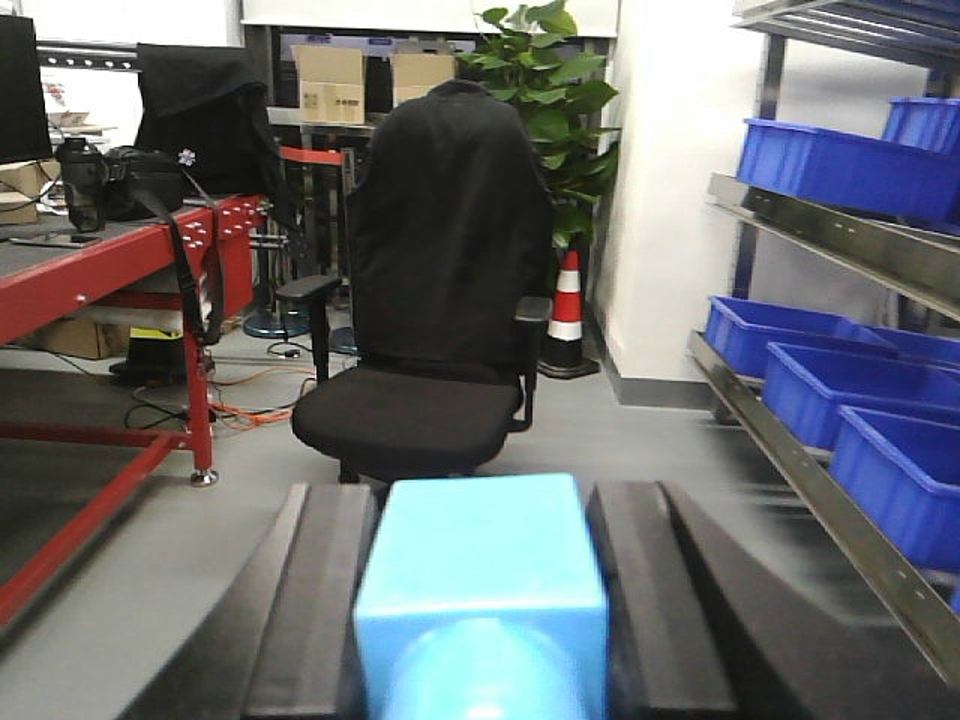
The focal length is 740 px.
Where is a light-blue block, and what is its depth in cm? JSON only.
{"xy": [483, 587], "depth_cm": 8.4}
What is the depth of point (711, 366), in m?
2.329
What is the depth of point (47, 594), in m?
1.692
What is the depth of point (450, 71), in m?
3.036
